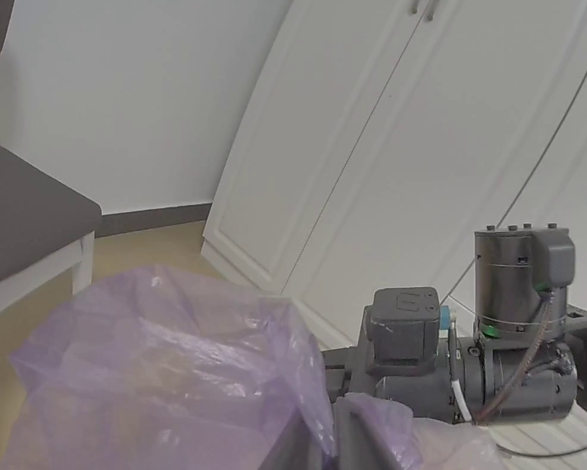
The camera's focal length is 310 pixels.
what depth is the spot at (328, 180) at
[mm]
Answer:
It's roughly 828mm from the lens.
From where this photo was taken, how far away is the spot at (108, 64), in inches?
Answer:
The spot at (108, 64) sits about 28.5in away.
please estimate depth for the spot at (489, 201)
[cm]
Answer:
60.3cm or so.
